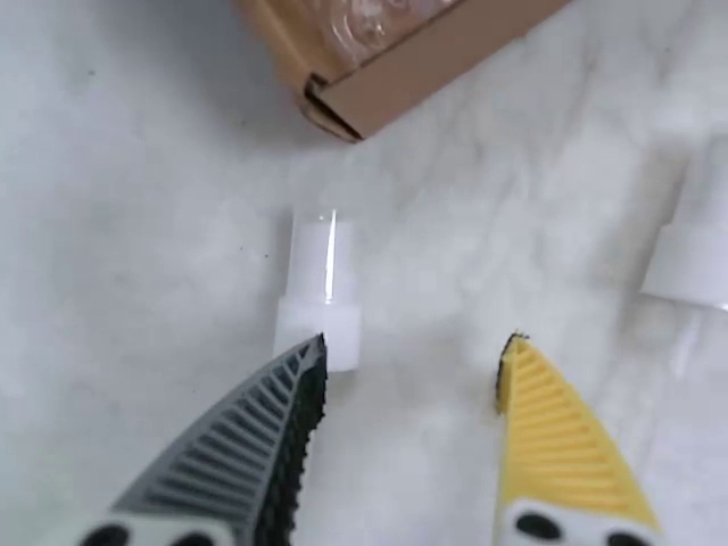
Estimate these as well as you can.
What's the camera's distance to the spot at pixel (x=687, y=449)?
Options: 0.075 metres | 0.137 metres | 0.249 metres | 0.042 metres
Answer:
0.137 metres
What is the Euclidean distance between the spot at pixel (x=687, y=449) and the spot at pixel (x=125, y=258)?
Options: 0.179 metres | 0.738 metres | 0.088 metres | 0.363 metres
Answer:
0.179 metres
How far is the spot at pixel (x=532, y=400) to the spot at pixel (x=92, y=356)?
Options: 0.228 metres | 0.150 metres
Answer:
0.150 metres
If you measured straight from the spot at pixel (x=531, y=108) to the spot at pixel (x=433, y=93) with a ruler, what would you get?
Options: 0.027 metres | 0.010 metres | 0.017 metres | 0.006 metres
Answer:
0.027 metres
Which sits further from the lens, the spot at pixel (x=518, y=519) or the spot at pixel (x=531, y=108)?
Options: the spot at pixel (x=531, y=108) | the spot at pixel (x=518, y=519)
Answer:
the spot at pixel (x=531, y=108)
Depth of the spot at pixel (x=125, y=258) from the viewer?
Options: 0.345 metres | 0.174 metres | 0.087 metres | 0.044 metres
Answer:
0.174 metres
